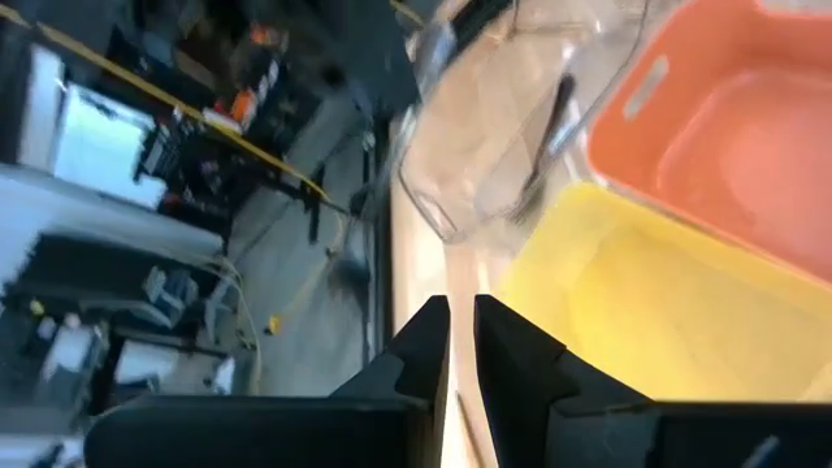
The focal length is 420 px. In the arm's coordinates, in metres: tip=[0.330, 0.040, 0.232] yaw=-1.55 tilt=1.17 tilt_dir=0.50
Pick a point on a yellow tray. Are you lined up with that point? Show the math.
Yellow tray: pixel (680, 312)
Spot straight below the gripper: (749, 430)
Offset right in the image ≈ -0.011 m
Offset up in the image ≈ 0.077 m
Image right, in the arm's axes = (cos(yaw), sin(yaw)) = (cos(-1.55), sin(-1.55)) = (0.021, -1.000)
Image up, in the arm's axes = (-sin(yaw), cos(yaw)) = (1.000, 0.021)
Move = offset right × image right + offset up × image up = -0.011 × (0.021, -1.000) + 0.077 × (1.000, 0.021) = (0.077, 0.013) m
Target = tip + move = (0.330, 0.040) + (0.077, 0.013) = (0.407, 0.053) m
Length of the move = √(0.077² + 0.013²) = 0.078 m
Lined up (within 0.02 m)? 0.078 ≥ 0.02, so no
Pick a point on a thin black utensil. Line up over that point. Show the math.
Thin black utensil: pixel (529, 200)
Spot straight below the gripper: (749, 430)
Offset right in the image ≈ -0.106 m
Offset up in the image ≈ 0.235 m
Image right, in the arm's axes = (cos(yaw), sin(yaw)) = (cos(-1.55), sin(-1.55)) = (0.021, -1.000)
Image up, in the arm's axes = (-sin(yaw), cos(yaw)) = (1.000, 0.021)
Move = offset right × image right + offset up × image up = -0.106 × (0.021, -1.000) + 0.235 × (1.000, 0.021) = (0.233, 0.111) m
Target = tip + move = (0.330, 0.040) + (0.233, 0.111) = (0.563, 0.151) m
Length of the move = √(0.233² + 0.111²) = 0.258 m
Already lined up (within 0.02 m)? 0.258 ≥ 0.02, so no
